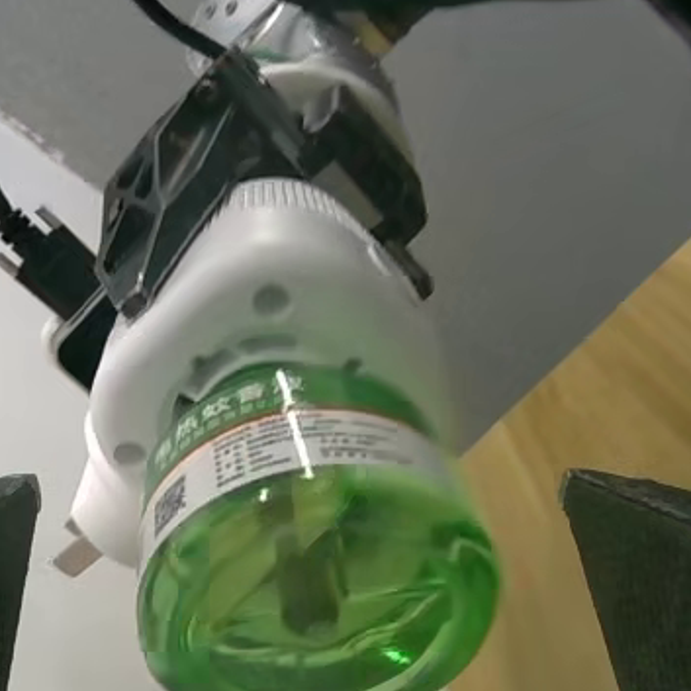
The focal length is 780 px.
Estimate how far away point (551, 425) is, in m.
0.54
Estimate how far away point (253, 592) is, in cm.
9.7
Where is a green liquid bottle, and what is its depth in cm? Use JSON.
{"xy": [322, 568], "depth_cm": 9.6}
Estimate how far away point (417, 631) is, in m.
0.10
